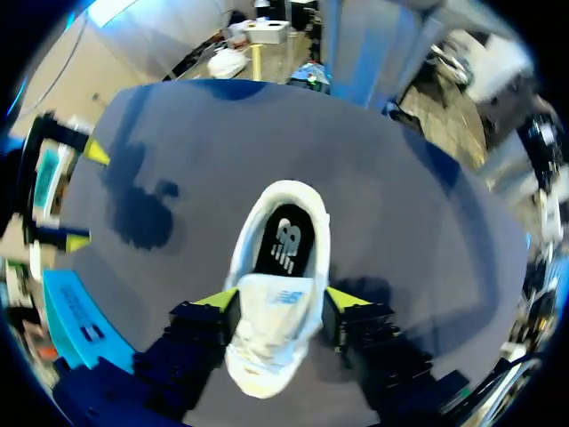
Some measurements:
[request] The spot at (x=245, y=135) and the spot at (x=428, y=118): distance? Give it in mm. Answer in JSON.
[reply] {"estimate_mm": 1721}
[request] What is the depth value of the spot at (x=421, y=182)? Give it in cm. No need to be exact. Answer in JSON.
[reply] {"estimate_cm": 26}
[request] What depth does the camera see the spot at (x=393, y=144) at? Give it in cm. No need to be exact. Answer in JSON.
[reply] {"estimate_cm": 27}
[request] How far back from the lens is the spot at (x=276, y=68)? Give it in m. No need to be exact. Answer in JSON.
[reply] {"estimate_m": 1.29}
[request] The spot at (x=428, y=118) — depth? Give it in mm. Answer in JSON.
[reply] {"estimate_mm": 1103}
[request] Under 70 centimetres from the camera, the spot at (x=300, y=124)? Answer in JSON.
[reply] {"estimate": true}
